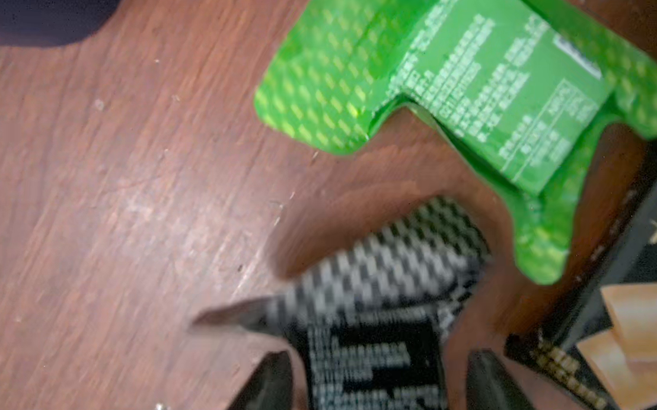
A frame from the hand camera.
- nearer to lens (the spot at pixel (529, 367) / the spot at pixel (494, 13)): the spot at pixel (494, 13)
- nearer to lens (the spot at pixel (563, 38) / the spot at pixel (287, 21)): the spot at pixel (563, 38)
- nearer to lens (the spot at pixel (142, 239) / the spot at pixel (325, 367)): the spot at pixel (325, 367)
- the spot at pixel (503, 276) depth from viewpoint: 11 centimetres
